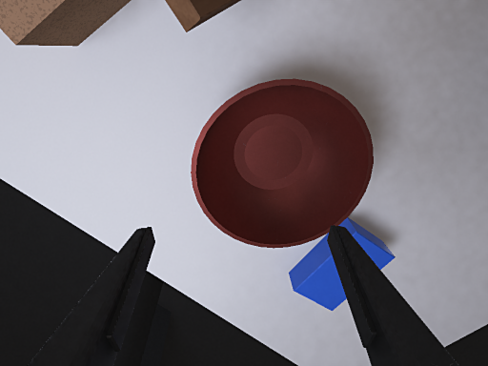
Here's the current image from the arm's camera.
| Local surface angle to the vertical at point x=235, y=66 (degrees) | 90 degrees |
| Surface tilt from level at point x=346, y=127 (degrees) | 67 degrees |
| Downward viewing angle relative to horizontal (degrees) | 64 degrees |
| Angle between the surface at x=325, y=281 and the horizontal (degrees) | 0 degrees |
